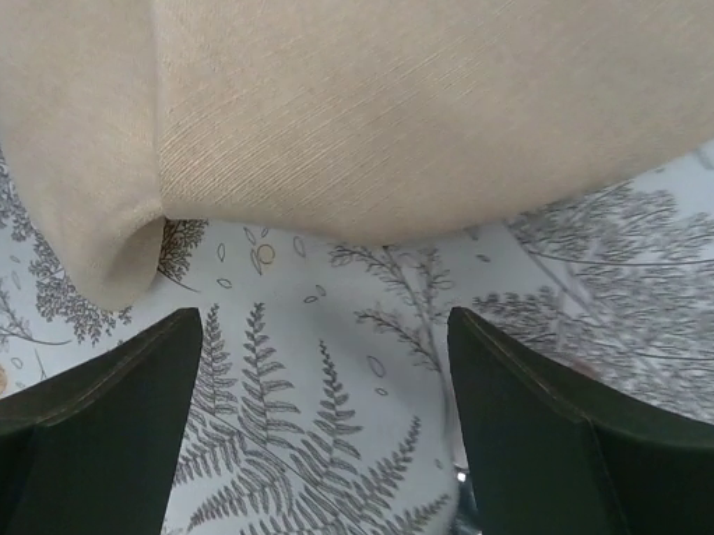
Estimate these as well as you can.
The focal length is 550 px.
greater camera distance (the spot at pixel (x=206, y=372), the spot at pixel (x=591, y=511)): The spot at pixel (x=206, y=372).
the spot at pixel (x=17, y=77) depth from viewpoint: 21.4 centimetres.
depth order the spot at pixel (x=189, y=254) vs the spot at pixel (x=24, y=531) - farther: The spot at pixel (x=189, y=254).
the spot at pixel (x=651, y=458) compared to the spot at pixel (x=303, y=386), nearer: The spot at pixel (x=651, y=458).
